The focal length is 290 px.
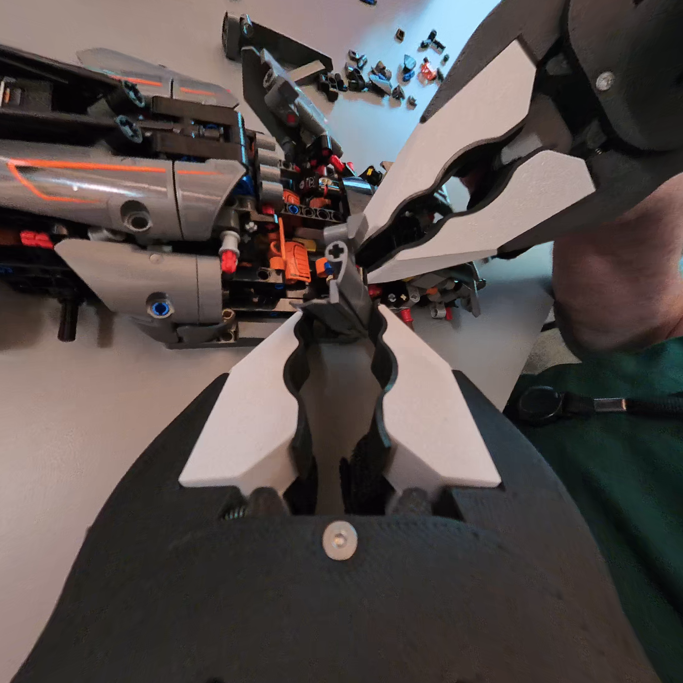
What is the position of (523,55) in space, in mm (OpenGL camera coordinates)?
(67, 106, -106)

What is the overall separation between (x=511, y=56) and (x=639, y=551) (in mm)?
225

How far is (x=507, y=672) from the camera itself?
37mm

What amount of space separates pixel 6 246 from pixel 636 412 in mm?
302

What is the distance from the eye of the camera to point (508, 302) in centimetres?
25.5

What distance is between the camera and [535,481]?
62 mm

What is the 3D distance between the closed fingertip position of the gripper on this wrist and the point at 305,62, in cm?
21.6

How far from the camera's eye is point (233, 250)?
104 mm

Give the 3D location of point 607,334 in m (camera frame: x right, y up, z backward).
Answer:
(0.248, 0.007, -0.267)

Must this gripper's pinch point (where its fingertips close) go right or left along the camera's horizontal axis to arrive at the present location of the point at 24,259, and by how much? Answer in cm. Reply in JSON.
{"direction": "left", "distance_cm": 10.5}

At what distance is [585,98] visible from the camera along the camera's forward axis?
0.108 m

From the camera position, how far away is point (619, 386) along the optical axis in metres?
0.201

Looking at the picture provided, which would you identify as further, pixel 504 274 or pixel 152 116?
pixel 504 274

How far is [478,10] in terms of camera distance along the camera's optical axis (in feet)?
1.368

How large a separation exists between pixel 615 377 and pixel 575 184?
0.169m

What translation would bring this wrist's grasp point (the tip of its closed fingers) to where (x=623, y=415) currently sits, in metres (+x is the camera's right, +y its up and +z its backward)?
(0.173, -0.061, -0.024)

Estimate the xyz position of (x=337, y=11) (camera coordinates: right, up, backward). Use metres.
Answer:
(-0.004, 0.308, -0.268)

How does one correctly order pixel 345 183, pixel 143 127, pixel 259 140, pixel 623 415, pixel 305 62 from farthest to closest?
pixel 305 62 → pixel 623 415 → pixel 345 183 → pixel 259 140 → pixel 143 127

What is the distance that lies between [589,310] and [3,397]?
0.383m

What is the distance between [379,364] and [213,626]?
0.079m

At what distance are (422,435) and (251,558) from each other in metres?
0.045

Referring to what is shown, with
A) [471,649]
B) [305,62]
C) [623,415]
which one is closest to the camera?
[471,649]

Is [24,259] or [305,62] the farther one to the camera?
[305,62]

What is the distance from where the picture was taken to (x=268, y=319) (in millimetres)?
145

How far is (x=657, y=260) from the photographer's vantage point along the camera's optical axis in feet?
0.658

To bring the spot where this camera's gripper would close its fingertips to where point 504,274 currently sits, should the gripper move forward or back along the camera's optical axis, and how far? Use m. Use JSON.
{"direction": "forward", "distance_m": 0.112}

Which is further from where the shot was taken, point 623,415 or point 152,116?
point 623,415
